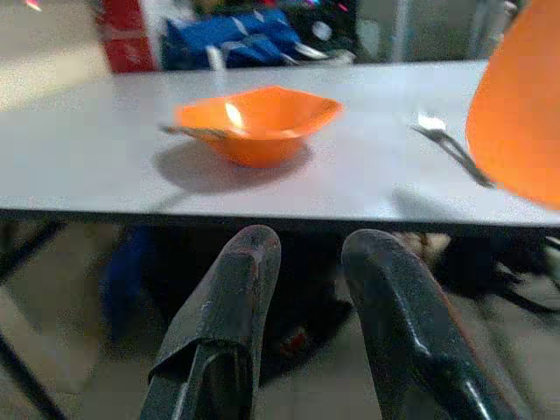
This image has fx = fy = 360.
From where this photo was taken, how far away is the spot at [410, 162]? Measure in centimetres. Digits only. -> 40.6
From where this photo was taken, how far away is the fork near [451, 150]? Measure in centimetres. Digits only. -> 42.6
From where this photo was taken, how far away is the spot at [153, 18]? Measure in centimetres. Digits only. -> 95.7
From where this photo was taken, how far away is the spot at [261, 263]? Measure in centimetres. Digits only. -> 7.9
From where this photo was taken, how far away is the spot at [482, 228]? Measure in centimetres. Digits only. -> 31.4
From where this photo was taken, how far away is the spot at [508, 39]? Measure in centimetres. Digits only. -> 27.8
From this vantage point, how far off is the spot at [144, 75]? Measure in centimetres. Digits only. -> 94.8
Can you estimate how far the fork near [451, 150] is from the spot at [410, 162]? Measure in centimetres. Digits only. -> 6.4
